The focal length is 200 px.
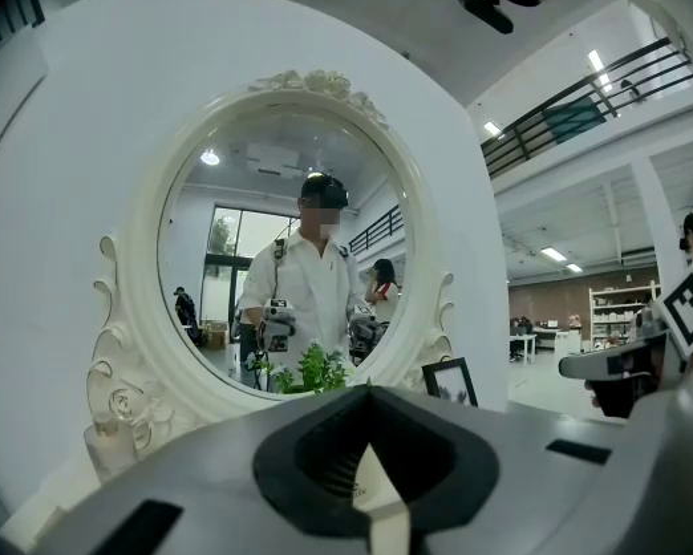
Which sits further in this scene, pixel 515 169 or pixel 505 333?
pixel 515 169

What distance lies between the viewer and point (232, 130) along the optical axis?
1.048ft

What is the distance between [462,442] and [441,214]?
50.6 centimetres

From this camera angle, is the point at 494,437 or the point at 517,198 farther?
the point at 517,198

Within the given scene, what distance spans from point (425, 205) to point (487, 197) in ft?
1.429

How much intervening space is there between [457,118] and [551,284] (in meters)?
5.684

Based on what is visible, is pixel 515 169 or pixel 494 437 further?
pixel 515 169

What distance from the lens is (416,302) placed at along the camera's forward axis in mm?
366

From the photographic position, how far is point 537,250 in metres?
3.279

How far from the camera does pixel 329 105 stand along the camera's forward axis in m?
0.375

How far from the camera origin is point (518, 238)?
10.034ft

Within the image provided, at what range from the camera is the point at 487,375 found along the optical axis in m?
0.447

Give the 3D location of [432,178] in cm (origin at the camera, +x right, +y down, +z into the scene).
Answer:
(22.1, -26.4, 46.9)

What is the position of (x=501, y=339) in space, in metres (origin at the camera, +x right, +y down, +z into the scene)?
(0.482, 0.194, 0.506)

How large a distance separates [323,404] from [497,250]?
733mm

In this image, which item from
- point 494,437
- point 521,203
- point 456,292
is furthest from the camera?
point 521,203

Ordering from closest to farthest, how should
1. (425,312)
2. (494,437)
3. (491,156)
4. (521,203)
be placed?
1. (494,437)
2. (425,312)
3. (521,203)
4. (491,156)

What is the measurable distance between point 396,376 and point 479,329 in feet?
1.005

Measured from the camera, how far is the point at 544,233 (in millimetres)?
2654

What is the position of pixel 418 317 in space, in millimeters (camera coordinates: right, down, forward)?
(135, 76, 354)

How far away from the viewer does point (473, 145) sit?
661mm

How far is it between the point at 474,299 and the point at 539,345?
636.7cm

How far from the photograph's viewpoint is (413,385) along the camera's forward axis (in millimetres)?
332
